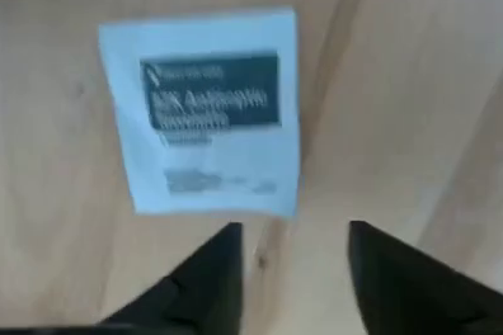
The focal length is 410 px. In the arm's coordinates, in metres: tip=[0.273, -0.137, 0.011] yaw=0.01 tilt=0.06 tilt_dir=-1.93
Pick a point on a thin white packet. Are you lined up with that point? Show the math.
Thin white packet: pixel (198, 70)
Going straight down, the gripper lands at: (290, 207)
Gap right in the picture ~ -0.026 m
Gap up in the picture ~ 0.041 m
Picture right, in the arm's axes = (cos(yaw), sin(yaw)) = (cos(0.01), sin(0.01)) = (1.000, 0.010)
Picture up, in the arm's axes = (-sin(yaw), cos(yaw)) = (-0.010, 1.000)
Move = gap right * picture right + gap up * picture up = -0.026 * (1.000, 0.010) + 0.041 * (-0.010, 1.000) = (-0.026, 0.041) m
Target = tip + move = (0.273, -0.137) + (-0.026, 0.041) = (0.247, -0.096) m
Length of the move = sqrt((-0.026)**2 + 0.041**2) = 0.049 m
Lined up (within 0.02 m)? 0.049 >= 0.02, so no
